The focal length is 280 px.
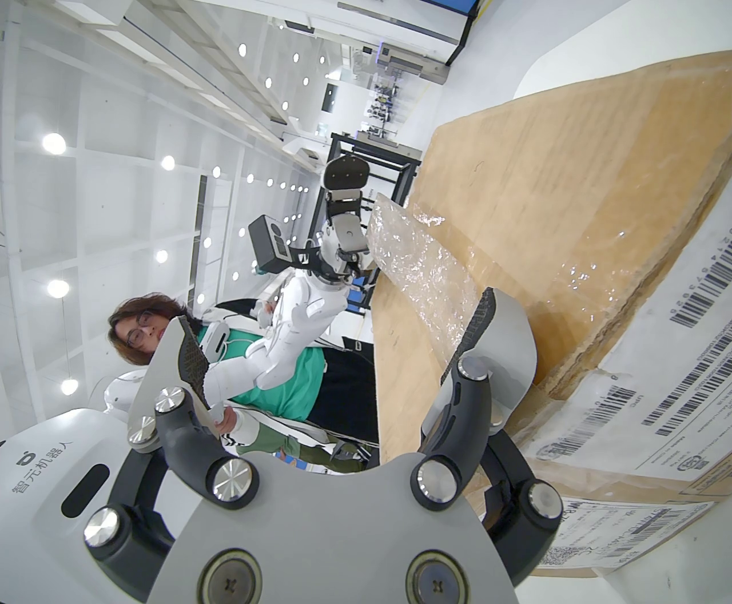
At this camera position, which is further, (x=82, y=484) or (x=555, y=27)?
(x=555, y=27)

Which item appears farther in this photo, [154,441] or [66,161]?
[66,161]

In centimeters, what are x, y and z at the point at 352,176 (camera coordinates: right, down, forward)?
(-0.1, -13.8, 32.9)

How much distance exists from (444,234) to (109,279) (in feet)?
13.842

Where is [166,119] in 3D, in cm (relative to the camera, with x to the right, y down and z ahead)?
(-232.8, -215.4, 330.9)

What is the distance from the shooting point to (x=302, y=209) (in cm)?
602.9

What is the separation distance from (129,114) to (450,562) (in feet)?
13.682

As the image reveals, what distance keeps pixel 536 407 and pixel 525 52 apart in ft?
9.167

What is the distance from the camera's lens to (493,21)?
260.2cm

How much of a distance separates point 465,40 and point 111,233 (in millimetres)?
5155

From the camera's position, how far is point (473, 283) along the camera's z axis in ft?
0.449

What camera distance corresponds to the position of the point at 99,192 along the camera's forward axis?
2.758 metres

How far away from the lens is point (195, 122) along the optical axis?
380.8cm

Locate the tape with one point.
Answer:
(401, 246)

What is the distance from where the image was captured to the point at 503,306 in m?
0.089

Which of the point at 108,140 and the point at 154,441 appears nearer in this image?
the point at 154,441

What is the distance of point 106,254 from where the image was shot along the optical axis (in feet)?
10.013

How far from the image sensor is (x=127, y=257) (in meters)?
3.349
